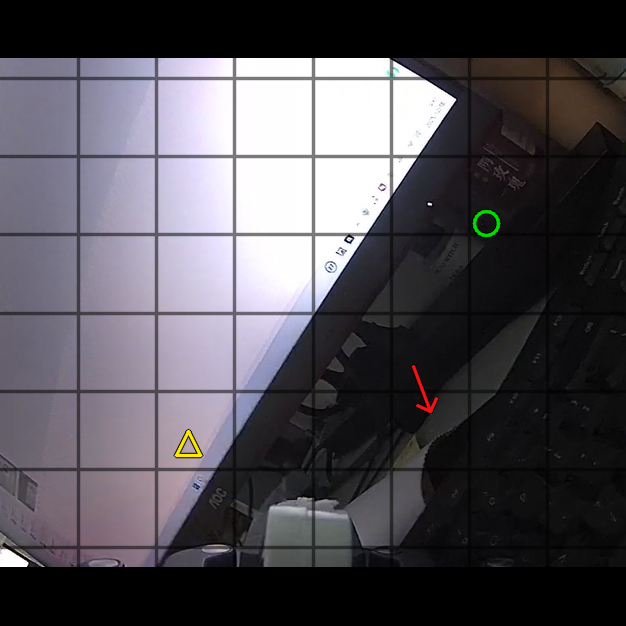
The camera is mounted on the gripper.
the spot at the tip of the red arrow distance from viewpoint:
0.383m
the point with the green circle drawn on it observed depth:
0.408m
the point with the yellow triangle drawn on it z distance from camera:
0.332m
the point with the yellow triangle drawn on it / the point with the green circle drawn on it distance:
0.288m
